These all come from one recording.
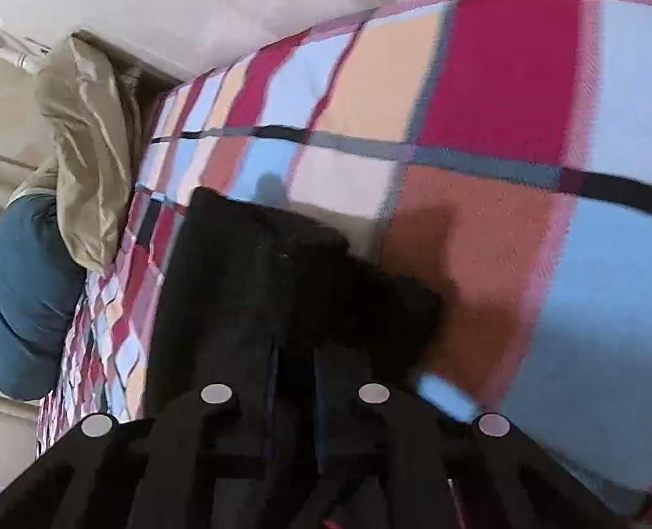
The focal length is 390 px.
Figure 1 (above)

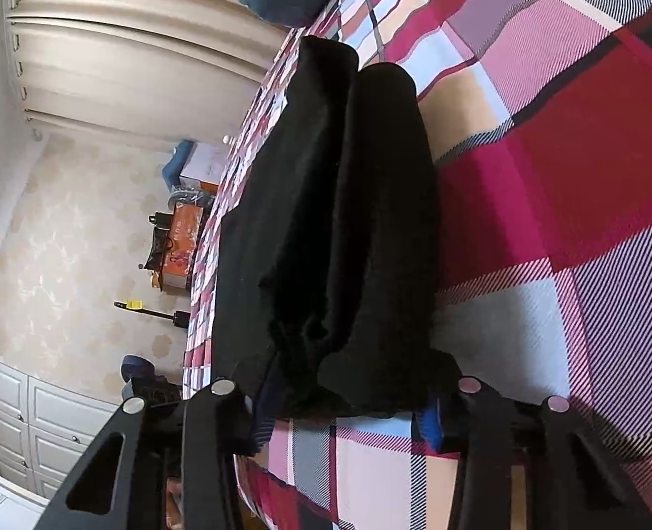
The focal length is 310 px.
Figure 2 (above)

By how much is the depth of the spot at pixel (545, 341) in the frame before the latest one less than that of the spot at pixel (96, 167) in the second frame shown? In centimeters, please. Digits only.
177.2
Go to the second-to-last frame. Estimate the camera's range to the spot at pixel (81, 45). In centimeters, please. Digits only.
38.2
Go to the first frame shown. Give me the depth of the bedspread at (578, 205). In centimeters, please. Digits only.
8.3
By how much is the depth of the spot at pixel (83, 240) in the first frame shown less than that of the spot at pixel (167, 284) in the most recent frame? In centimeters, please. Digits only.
147.4
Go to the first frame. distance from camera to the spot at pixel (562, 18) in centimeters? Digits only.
9.0
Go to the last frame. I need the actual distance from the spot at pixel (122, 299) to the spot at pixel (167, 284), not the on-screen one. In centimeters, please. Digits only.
36.4
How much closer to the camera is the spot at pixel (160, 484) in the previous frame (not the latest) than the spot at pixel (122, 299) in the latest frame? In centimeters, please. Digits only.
175.4
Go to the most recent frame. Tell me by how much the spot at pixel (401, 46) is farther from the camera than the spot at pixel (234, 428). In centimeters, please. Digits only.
12.1
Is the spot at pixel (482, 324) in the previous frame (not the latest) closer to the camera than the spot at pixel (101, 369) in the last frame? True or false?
True.
